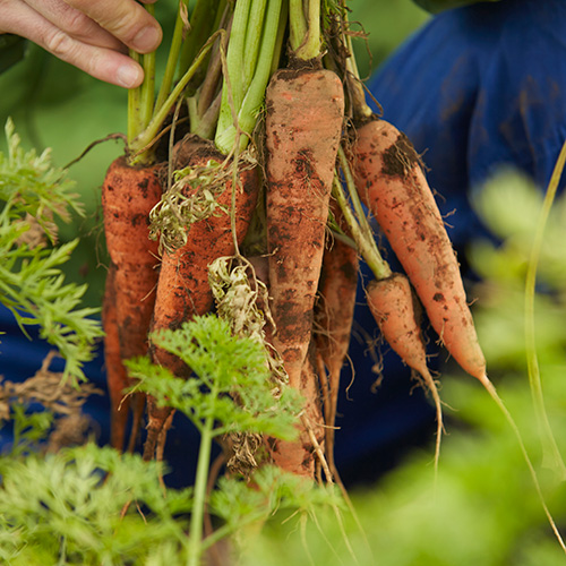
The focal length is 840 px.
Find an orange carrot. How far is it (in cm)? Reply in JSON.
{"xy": [299, 208], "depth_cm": 41.1}
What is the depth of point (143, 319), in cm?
46.6
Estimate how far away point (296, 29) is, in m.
0.397
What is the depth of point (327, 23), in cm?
41.7
